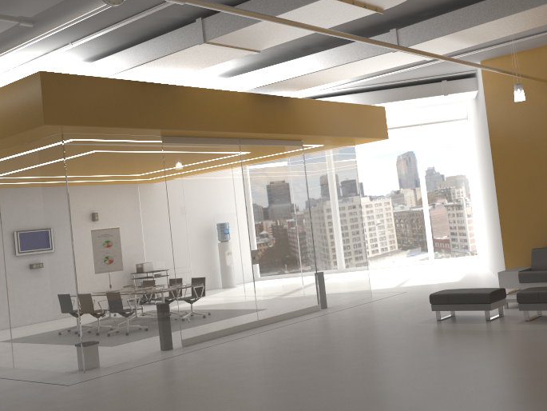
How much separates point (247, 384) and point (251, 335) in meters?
3.56

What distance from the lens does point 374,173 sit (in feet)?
73.1

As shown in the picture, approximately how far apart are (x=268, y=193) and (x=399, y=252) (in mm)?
10249

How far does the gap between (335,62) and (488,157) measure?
206 inches

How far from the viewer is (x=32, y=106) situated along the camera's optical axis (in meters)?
9.32

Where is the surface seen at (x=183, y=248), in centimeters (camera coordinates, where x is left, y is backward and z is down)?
(141, -1126, 67)

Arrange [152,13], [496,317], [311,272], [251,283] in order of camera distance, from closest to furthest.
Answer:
[152,13], [496,317], [251,283], [311,272]

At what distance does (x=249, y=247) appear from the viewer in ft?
40.5

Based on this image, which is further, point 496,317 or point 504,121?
point 504,121

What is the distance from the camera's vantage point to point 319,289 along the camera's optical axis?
1362 centimetres

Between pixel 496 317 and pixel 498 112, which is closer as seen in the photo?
pixel 496 317

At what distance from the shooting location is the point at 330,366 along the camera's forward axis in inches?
326

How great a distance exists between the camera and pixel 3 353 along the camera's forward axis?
442 inches

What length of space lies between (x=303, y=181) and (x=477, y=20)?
5.26 m

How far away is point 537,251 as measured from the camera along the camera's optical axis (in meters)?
12.9

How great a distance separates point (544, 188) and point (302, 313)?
16.8 ft

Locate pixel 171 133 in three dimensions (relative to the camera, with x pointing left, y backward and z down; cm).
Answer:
(158, -1104, -111)

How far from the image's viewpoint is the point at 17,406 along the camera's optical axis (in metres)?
8.18

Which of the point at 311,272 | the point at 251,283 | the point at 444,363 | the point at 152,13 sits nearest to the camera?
the point at 444,363

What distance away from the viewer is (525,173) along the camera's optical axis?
13322 millimetres

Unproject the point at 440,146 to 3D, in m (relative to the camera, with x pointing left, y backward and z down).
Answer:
(-5.21, -21.84, -1.83)

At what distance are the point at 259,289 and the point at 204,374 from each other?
3.80 m

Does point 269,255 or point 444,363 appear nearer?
point 444,363
